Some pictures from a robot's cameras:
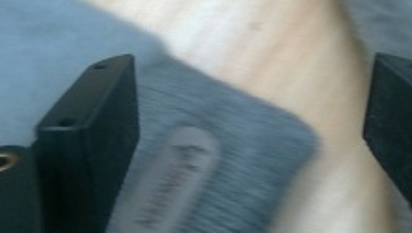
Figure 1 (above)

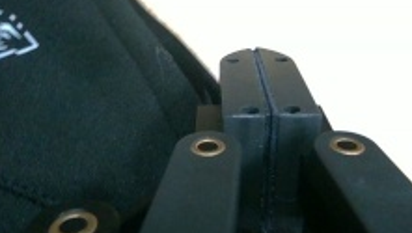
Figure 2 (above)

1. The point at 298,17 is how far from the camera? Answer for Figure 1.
17.3 centimetres
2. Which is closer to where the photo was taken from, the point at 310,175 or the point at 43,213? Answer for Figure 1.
The point at 43,213
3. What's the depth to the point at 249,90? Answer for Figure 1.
16.1 centimetres
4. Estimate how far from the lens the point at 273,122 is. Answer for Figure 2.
8.3 centimetres
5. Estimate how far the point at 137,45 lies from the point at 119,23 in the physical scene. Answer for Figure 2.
0.8 centimetres
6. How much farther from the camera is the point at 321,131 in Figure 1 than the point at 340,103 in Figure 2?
2.3 centimetres
